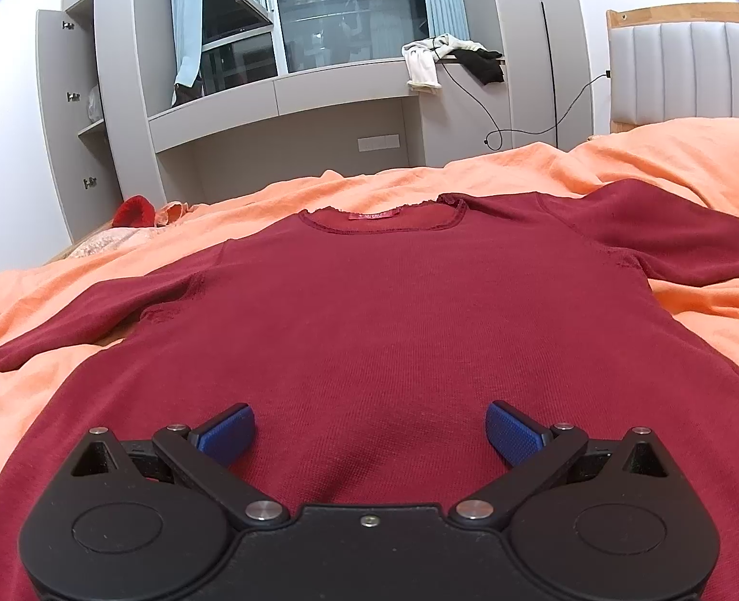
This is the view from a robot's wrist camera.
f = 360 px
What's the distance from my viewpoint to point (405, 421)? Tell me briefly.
Its depth is about 13.5 centimeters.

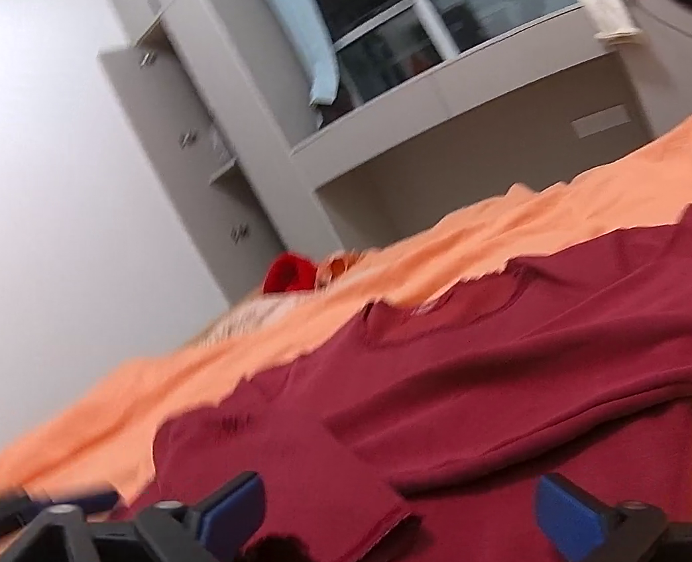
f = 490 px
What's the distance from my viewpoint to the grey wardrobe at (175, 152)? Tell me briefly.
Its depth is about 230.8 centimeters.

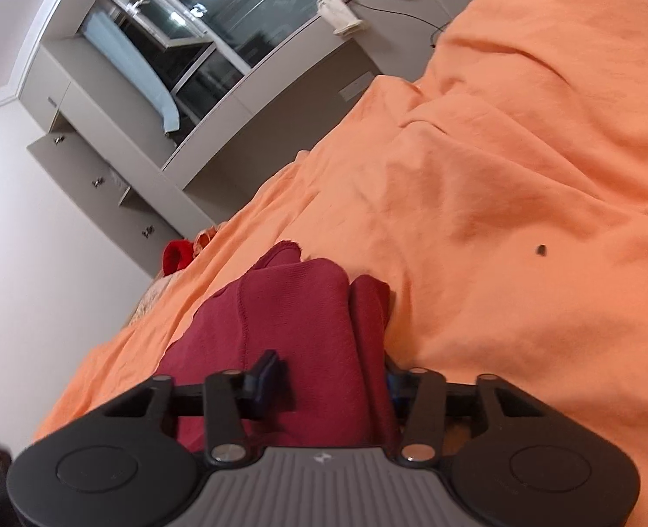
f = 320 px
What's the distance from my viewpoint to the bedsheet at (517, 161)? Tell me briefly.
Its depth is about 14.6 centimeters.

